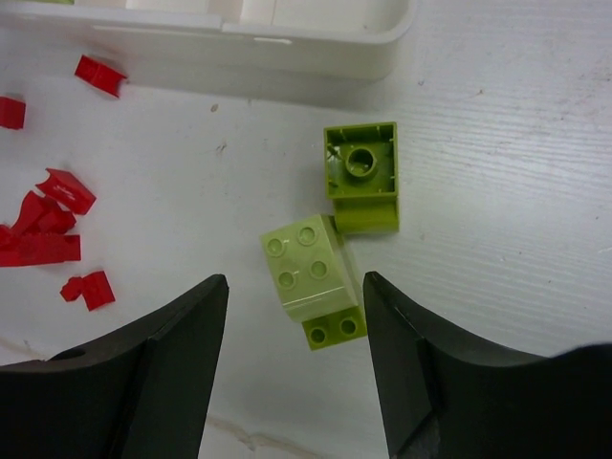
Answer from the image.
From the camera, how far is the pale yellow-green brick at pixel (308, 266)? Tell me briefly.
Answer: Depth: 0.172 m.
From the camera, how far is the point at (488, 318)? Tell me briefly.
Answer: Depth: 0.209 m.
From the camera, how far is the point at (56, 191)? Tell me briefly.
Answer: Depth: 0.260 m.
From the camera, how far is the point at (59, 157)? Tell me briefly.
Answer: Depth: 0.274 m.
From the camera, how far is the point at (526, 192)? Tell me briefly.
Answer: Depth: 0.203 m.
